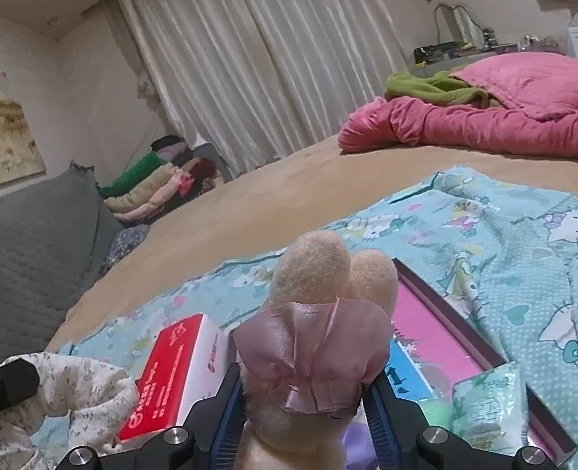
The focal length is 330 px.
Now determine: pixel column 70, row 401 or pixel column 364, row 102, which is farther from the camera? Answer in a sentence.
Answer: Between pixel column 70, row 401 and pixel column 364, row 102, the one lying at greater depth is pixel column 364, row 102.
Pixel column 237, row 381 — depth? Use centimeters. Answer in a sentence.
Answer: The picture puts pixel column 237, row 381 at a depth of 9.8 cm.
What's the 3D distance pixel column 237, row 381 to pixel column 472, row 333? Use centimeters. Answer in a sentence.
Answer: Pixel column 237, row 381 and pixel column 472, row 333 are 22.2 cm apart.
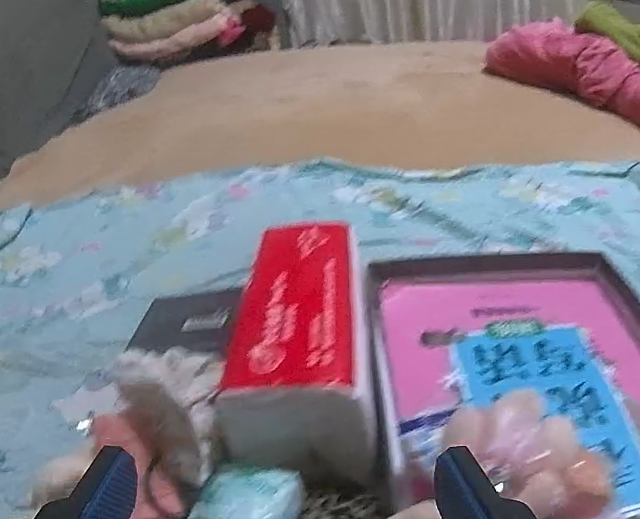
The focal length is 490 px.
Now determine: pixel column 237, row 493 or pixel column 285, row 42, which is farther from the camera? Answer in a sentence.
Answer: Between pixel column 237, row 493 and pixel column 285, row 42, the one lying at greater depth is pixel column 285, row 42.
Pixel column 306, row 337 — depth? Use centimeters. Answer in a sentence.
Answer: The picture puts pixel column 306, row 337 at a depth of 25.5 cm.
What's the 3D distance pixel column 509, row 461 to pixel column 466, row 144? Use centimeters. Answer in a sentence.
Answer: Pixel column 509, row 461 and pixel column 466, row 144 are 62.2 cm apart.
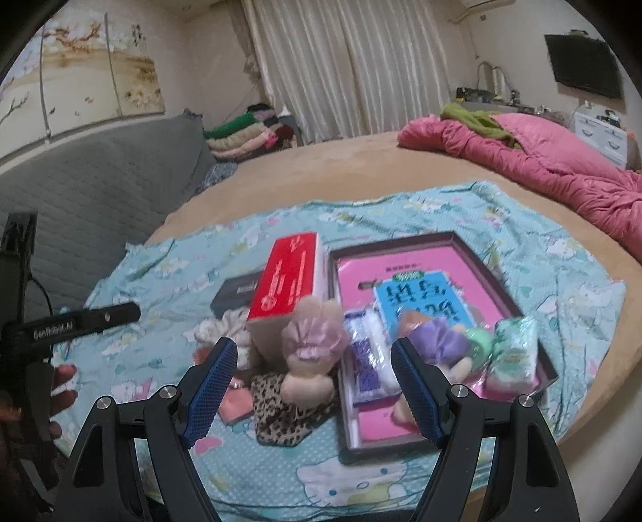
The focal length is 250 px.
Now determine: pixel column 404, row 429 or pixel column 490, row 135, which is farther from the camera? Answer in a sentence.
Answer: Between pixel column 404, row 429 and pixel column 490, row 135, the one lying at greater depth is pixel column 490, row 135.
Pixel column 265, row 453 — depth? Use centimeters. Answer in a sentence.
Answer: The picture puts pixel column 265, row 453 at a depth of 19.6 cm.
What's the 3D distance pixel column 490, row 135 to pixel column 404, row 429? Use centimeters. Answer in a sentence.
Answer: Pixel column 490, row 135 and pixel column 404, row 429 are 107.8 cm apart.
